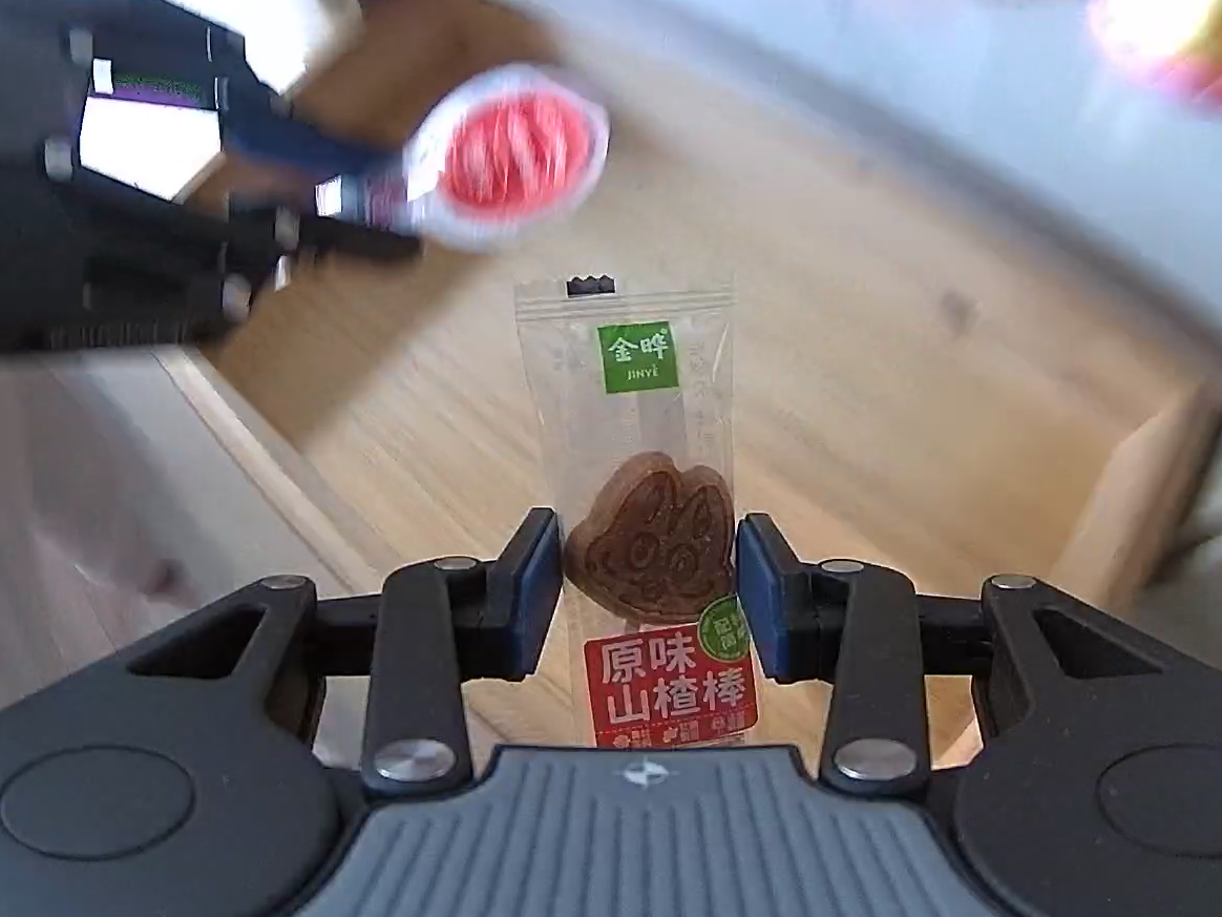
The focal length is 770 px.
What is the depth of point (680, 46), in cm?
18.5
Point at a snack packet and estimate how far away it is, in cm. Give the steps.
Location: (628, 371)
Edge pixels: (560, 517), (733, 506)
Size in pixels = √((733 - 560)² + (517 - 506)²) = 173 px
Real size ≈ 2.8 cm
Depth = focal length · real size / size in pixels = 770 · 2.8 / 173 = 12.5 cm
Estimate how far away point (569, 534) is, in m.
0.122
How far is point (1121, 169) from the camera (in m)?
0.145
